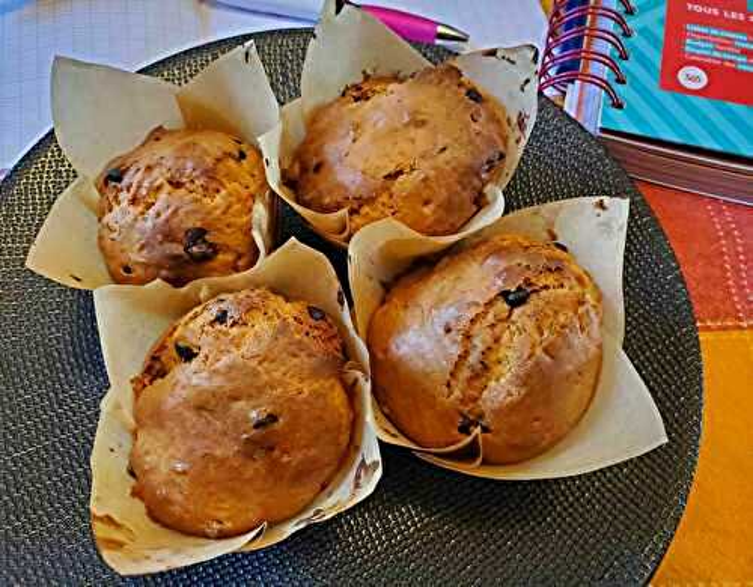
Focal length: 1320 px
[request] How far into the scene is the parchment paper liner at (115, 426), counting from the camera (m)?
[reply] Approximately 0.387 meters
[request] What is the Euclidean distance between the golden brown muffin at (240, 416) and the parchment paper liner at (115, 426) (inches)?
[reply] Approximately 1.7 inches
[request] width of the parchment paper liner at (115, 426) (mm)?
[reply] Approximately 89 millimeters
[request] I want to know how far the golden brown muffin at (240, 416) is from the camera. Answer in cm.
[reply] Approximately 37.1 centimeters
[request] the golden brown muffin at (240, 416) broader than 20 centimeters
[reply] Nope
